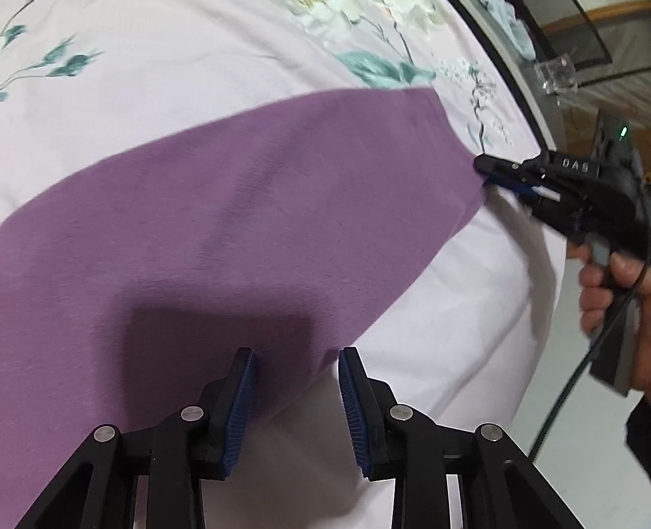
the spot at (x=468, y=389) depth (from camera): 21.0 centimeters
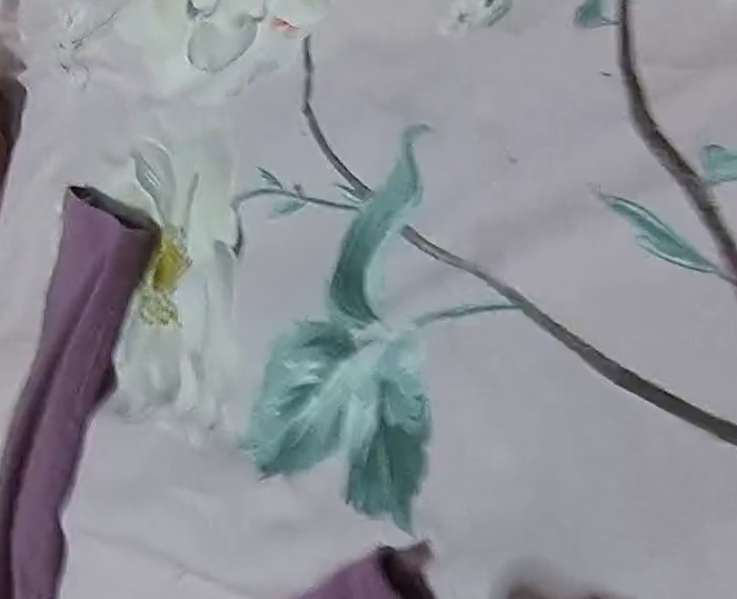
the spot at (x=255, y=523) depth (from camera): 25.3 centimeters
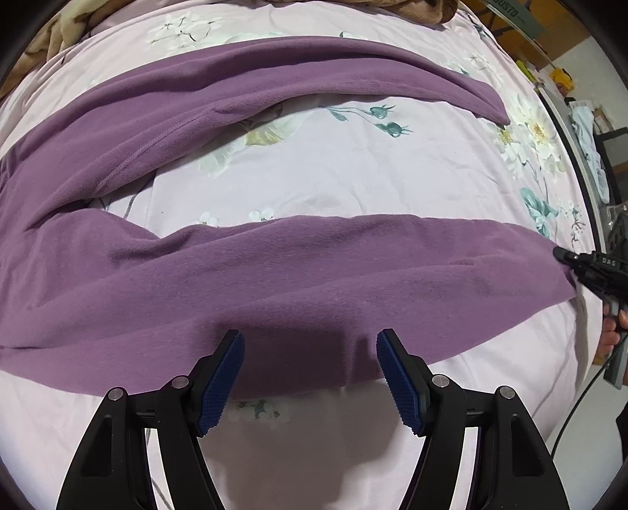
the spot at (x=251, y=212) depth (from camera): 16.2 centimeters
